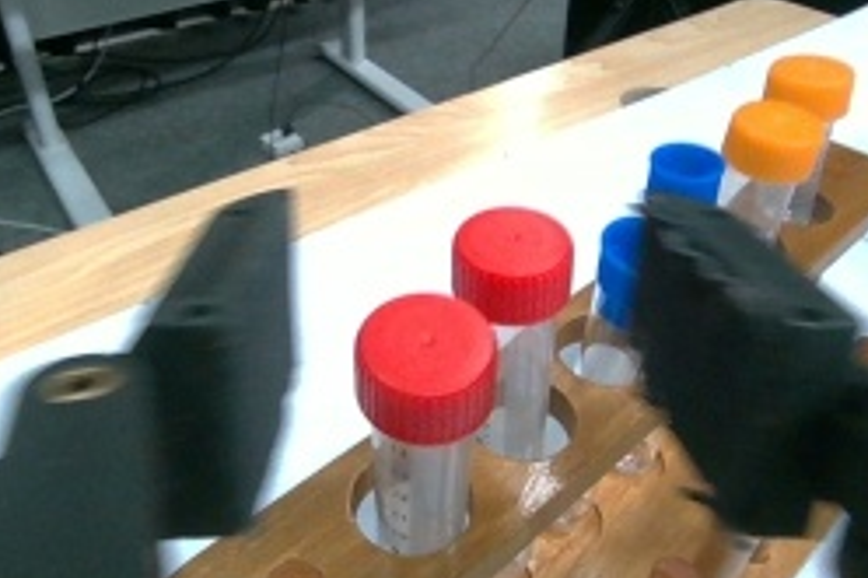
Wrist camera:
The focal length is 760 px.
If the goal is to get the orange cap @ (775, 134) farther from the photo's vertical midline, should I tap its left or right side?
Left

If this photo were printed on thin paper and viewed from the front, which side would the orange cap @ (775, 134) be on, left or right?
Right

